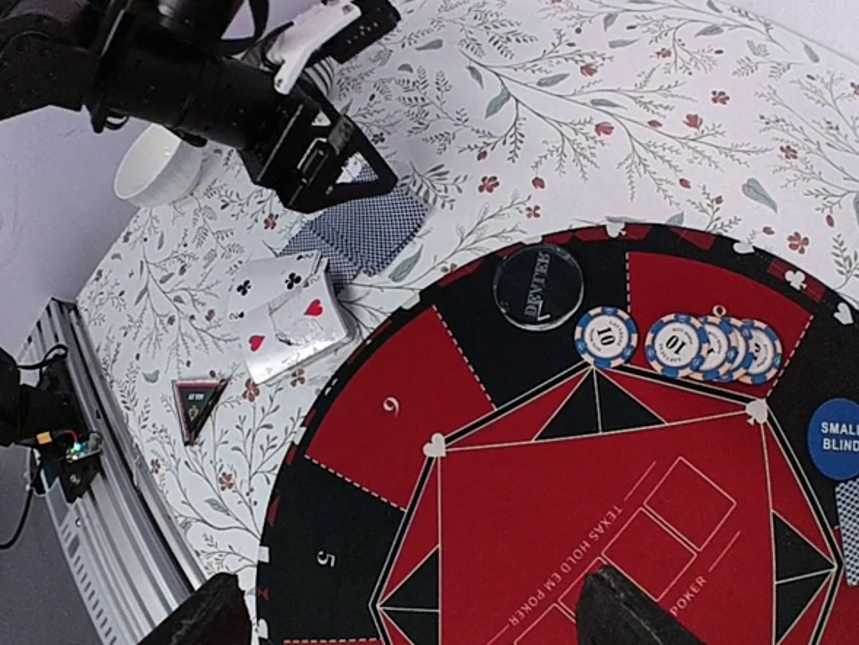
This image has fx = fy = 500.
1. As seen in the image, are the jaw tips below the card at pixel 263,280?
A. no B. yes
B
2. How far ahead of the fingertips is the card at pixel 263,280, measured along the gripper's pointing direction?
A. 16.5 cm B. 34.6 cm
B
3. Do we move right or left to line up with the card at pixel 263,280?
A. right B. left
B
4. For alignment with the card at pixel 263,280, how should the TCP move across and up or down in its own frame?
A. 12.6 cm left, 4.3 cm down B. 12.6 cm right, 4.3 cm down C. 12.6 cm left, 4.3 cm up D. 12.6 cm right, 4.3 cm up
A
